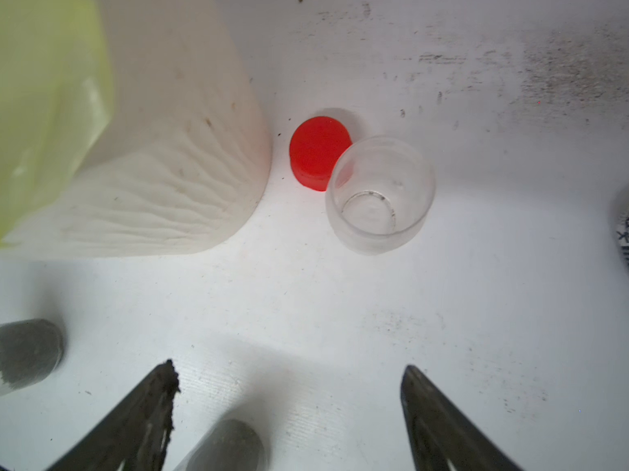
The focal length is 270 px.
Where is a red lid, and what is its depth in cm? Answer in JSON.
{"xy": [321, 139], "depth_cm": 28.1}
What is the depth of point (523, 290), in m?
0.25
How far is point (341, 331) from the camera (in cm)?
28.3
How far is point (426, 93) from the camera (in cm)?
29.7
